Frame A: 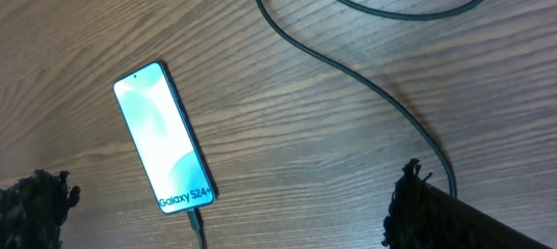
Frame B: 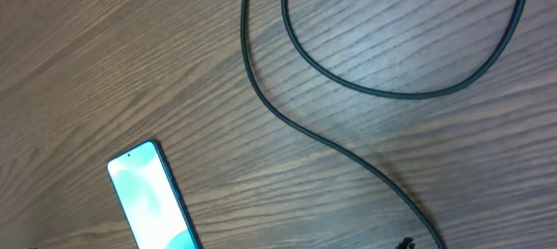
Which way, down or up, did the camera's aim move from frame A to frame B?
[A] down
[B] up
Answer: B
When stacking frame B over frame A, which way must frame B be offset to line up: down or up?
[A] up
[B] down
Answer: A
